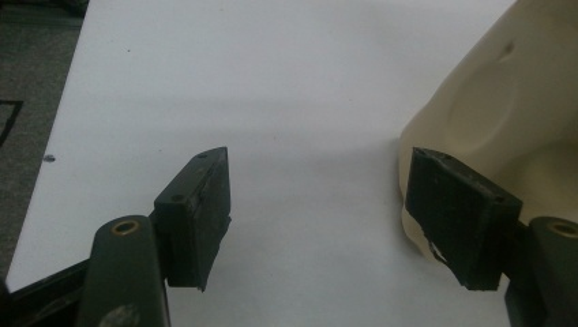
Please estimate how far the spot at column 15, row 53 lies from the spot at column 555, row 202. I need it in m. Approximately 1.307 m
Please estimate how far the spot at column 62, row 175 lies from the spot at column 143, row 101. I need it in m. Approximately 0.052 m
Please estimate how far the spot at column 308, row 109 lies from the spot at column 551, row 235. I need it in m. Approximately 0.130 m
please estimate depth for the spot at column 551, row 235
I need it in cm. Approximately 6.2 cm
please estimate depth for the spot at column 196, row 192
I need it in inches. Approximately 2.8 in
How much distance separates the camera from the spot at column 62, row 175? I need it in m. Approximately 0.128 m
